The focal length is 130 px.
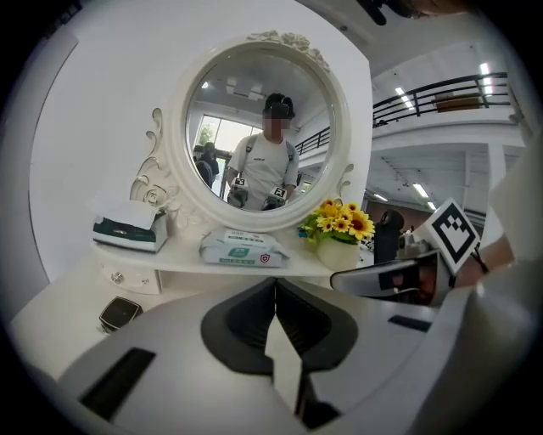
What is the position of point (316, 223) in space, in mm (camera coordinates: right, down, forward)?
(120, 16, 340)

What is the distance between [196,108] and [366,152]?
25.60 inches

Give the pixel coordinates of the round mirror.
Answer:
(267, 127)

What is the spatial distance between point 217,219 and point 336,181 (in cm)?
36.7

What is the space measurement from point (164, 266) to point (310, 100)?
0.600m

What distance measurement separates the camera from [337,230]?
0.898 ft

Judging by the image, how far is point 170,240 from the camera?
0.864 feet

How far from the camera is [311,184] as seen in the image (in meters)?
0.387

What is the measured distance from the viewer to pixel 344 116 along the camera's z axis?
13.30 inches

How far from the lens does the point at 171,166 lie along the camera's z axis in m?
0.242

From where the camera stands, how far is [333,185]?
0.377 metres

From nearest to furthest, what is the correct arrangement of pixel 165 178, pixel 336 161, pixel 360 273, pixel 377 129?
pixel 360 273
pixel 165 178
pixel 336 161
pixel 377 129

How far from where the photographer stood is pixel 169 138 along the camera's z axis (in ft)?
0.733

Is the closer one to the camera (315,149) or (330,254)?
(330,254)

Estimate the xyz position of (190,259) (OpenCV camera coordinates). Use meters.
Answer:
(-0.164, 0.085, 0.222)

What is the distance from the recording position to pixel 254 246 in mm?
253

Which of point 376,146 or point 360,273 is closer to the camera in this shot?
point 360,273

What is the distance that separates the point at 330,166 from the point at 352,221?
0.623 ft
